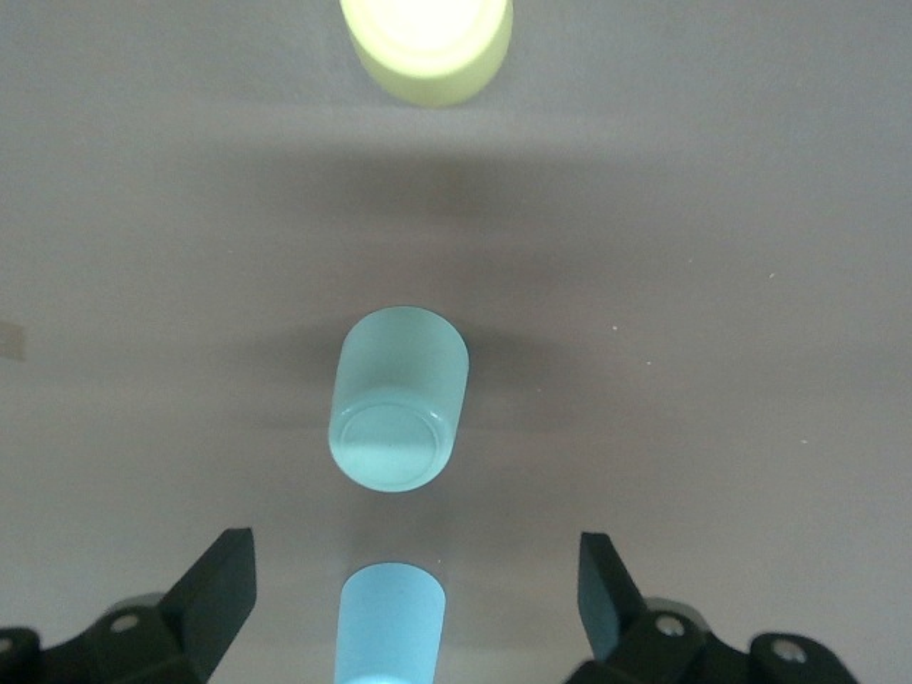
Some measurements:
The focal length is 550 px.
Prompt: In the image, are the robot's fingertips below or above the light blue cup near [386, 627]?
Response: above

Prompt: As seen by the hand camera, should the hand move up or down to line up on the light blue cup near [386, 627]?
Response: down

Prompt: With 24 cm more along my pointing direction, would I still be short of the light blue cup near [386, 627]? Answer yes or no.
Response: no

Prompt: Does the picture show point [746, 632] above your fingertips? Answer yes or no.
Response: no

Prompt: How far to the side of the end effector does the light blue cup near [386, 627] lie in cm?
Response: 3.3 cm left

